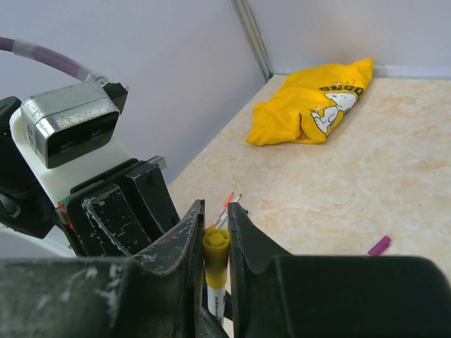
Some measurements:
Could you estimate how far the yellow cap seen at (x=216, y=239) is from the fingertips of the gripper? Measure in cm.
2.9 cm
